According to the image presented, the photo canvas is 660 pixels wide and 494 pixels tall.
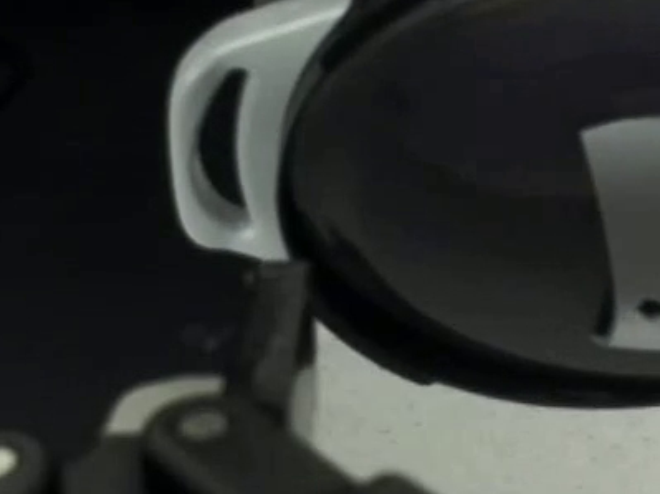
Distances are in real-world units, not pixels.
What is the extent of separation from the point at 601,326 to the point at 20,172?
0.171 meters

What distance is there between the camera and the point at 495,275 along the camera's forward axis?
0.186 metres

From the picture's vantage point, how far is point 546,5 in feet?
0.489

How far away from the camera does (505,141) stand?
0.544 ft

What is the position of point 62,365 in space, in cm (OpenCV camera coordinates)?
(-8.0, 3.5, 37.6)

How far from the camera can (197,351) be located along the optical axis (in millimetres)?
367

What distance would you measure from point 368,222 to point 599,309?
0.131ft

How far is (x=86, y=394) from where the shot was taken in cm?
38.7

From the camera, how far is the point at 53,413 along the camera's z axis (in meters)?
0.397

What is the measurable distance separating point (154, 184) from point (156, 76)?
3.8 cm

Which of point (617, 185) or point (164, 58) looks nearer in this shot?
point (617, 185)

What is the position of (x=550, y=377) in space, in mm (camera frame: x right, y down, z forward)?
(38, 22, 207)

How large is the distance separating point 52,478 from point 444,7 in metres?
0.075

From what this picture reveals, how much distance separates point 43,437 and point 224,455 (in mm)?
309

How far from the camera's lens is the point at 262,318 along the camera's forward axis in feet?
0.459

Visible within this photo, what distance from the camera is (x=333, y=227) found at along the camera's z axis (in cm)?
18.4

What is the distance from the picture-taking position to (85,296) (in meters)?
0.348

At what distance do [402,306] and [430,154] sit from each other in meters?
0.034

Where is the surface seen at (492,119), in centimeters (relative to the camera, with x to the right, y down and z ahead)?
(2.2, -1.7, 16.4)
